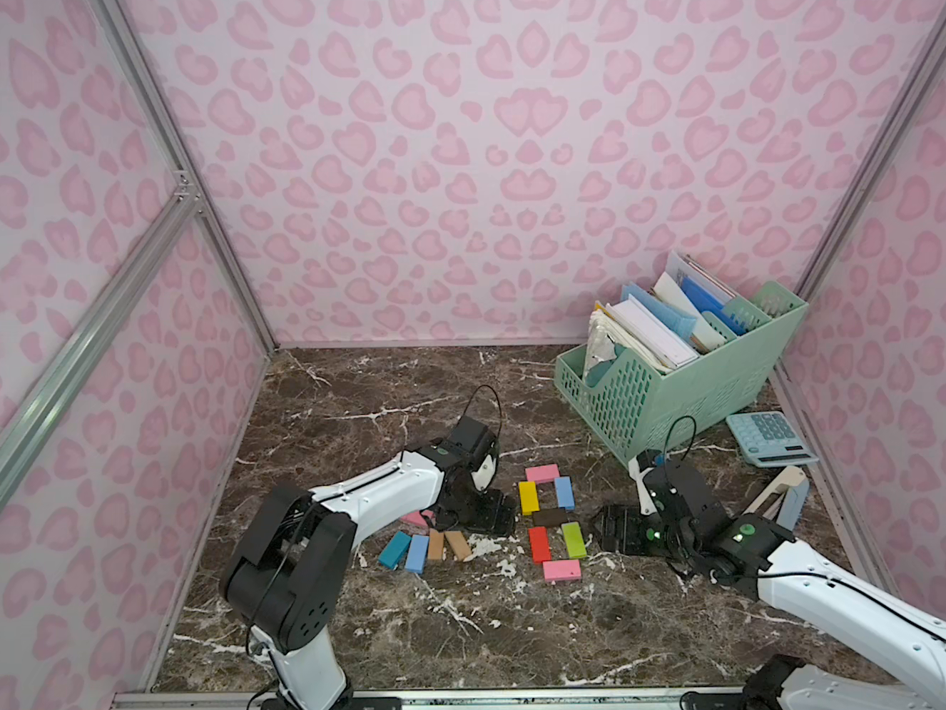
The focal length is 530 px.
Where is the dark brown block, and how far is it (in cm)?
(543, 516), 95.9 cm
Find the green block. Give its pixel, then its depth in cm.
(576, 547), 90.8 cm
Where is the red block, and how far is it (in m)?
(539, 536), 0.927 m
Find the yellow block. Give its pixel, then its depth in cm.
(531, 499), 97.3 cm
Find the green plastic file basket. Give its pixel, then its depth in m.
(643, 414), 0.896 m
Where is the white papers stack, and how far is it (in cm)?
(616, 324), 89.8 cm
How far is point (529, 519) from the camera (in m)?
0.957
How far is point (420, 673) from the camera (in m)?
0.799
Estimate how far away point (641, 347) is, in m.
0.862
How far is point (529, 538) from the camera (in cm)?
92.0
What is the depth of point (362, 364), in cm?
121.2
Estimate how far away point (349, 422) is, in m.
1.103
